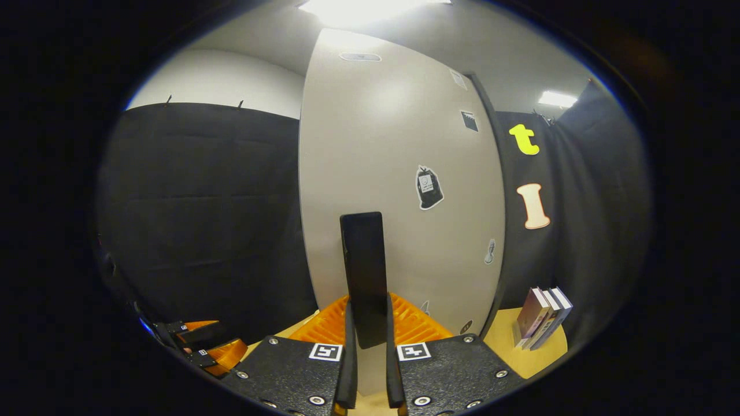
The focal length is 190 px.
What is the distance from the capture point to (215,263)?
2.439ft

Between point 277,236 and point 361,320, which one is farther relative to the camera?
point 277,236

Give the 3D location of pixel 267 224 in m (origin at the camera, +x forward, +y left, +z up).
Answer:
(1.117, 0.696, -0.093)

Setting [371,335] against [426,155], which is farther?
[426,155]

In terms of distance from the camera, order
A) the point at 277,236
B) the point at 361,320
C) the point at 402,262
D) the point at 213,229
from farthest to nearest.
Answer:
1. the point at 277,236
2. the point at 213,229
3. the point at 402,262
4. the point at 361,320

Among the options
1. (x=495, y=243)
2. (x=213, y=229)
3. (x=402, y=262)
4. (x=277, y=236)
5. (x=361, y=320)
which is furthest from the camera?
(x=277, y=236)

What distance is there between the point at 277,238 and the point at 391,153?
1.219 meters

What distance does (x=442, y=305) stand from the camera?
20.7 centimetres

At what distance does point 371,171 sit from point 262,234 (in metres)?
1.180

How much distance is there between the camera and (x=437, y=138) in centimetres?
19.7

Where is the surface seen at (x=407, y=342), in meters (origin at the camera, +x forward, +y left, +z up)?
(0.070, -0.018, -0.074)

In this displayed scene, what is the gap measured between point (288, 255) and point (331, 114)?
4.135 ft

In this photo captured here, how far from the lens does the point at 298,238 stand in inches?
50.21

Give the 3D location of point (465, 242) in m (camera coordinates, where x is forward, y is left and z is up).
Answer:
(0.225, -0.126, -0.046)

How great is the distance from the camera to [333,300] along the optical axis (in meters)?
0.130

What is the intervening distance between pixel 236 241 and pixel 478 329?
1225 mm

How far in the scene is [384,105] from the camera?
6.23 inches

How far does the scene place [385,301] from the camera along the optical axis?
4.91 inches

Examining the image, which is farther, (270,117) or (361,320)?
(270,117)

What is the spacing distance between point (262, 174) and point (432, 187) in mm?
1308

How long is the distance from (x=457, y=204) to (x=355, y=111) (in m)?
0.167

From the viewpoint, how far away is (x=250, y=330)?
0.755 meters

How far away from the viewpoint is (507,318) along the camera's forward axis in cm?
49.4
